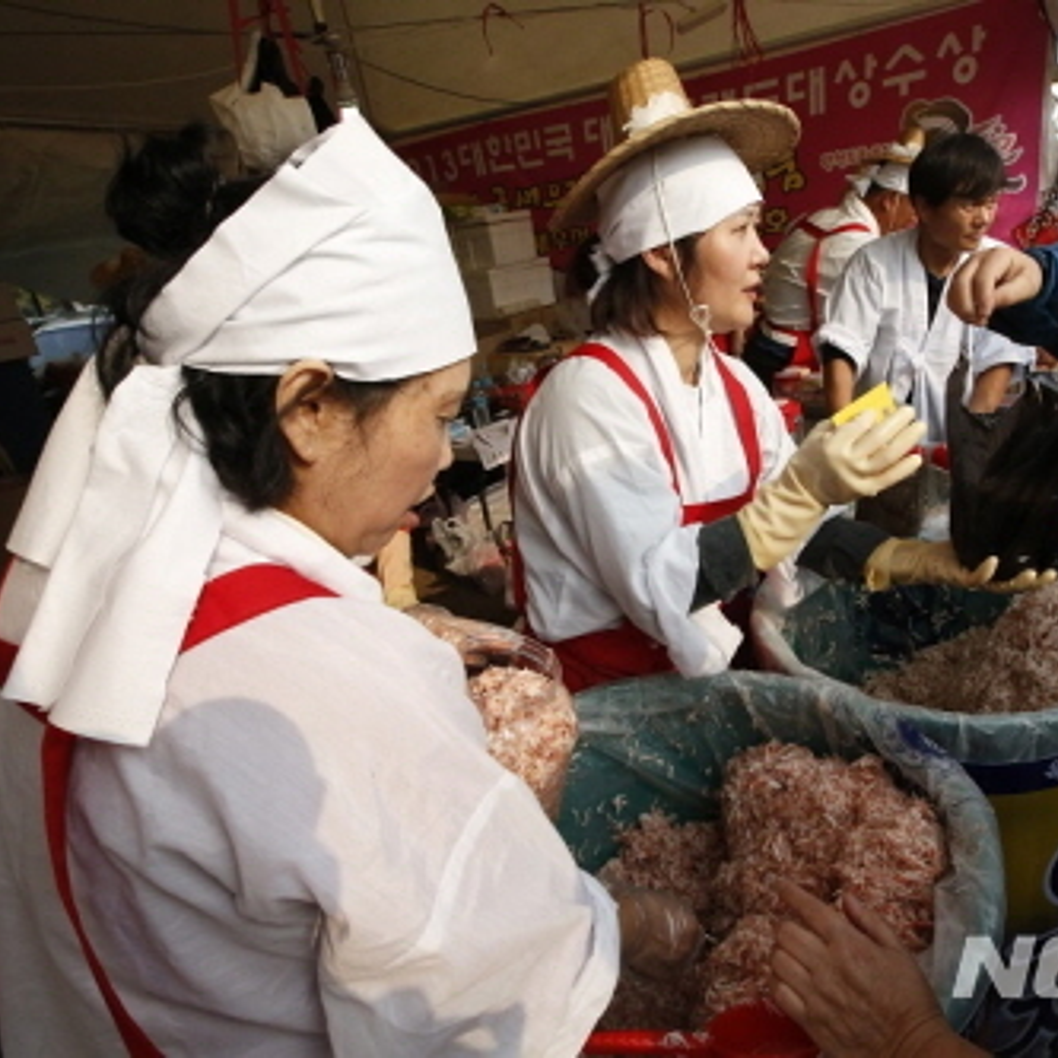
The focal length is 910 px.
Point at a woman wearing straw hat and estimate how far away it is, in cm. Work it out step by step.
Location: (687, 417)
Edges: (662, 61), (694, 671)
Size in the image = √((694 − 662)² + (671 − 61)²) = 611 px
Actual size ≈ 89.2 cm
Depth = focal length × actual size / size in the image = 910 × 89.2 / 611 = 132.9 cm
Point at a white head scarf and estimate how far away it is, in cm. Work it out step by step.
Location: (157, 481)
Edges: (17, 697), (392, 157)
Size in the image = √((392 − 17)² + (697 − 157)²) = 657 px
Actual size ≈ 48.2 cm
Depth = focal length × actual size / size in the image = 910 × 48.2 / 657 = 66.8 cm
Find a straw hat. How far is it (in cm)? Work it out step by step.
Location: (678, 119)
Edges: (554, 214), (789, 109)
Size in the image = √((789 − 554)² + (214 − 109)²) = 257 px
Actual size ≈ 38.9 cm
Depth = focal length × actual size / size in the image = 910 × 38.9 / 257 = 137.7 cm
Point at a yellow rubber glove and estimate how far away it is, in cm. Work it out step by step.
Location: (827, 481)
Edges: (748, 541), (913, 417)
Size in the image = √((913 − 748)² + (541 − 417)²) = 206 px
Actual size ≈ 27.2 cm
Depth = focal length × actual size / size in the image = 910 × 27.2 / 206 = 120.2 cm
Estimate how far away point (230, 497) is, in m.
0.681
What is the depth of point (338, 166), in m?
0.689
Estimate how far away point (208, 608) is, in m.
0.646
